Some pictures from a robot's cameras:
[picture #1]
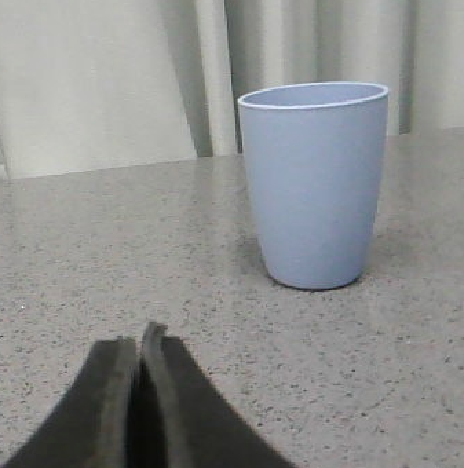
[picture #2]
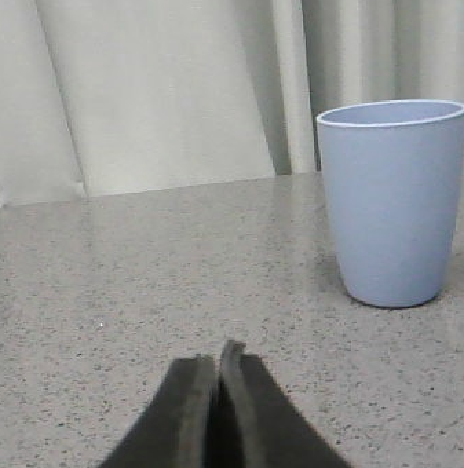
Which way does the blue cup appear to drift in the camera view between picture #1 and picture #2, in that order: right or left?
right

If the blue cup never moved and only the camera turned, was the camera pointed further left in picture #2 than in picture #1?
yes

